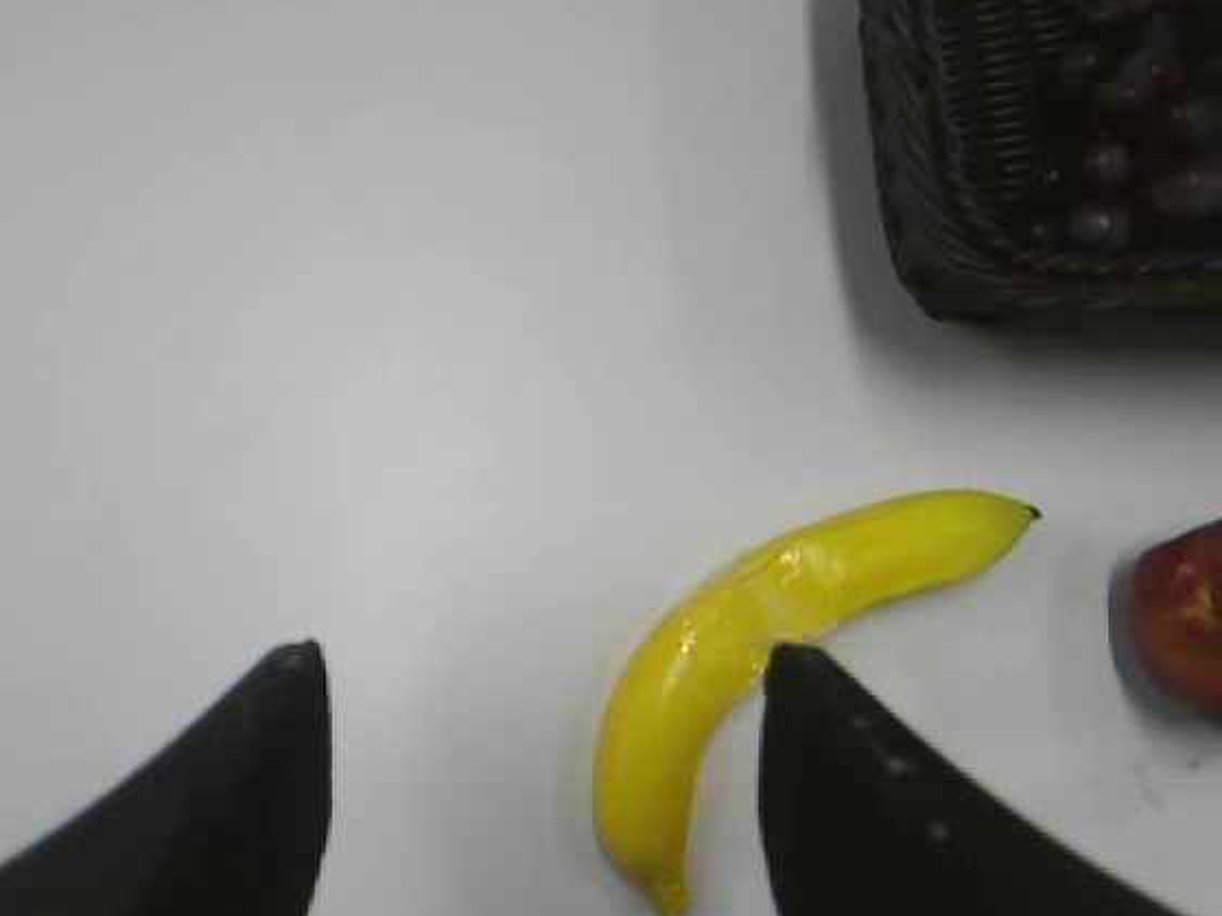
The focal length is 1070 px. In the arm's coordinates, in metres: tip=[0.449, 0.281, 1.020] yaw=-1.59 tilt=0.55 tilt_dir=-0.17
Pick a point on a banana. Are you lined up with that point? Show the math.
Banana: pixel (792, 589)
Spot straight below the gripper: (467, 669)
Error right in the picture ≈ 0.108 m
Error up in the picture ≈ 0.029 m
Picture right, in the arm's axes = (cos(yaw), sin(yaw)) = (cos(-1.59), sin(-1.59)) = (-0.019, -1.000)
Picture up, in the arm's axes = (-sin(yaw), cos(yaw)) = (1.000, -0.019)
Move = error right × picture right + error up × picture up = 0.108 × (-0.019, -1.000) + 0.029 × (1.000, -0.019) = (0.027, -0.109) m
Target = tip + move = (0.449, 0.281) + (0.027, -0.109) = (0.476, 0.172) m
Length of the move = √(0.027² + (-0.109)²) = 0.112 m
Lined up (within 0.02 m)? 0.112 ≥ 0.02, so no
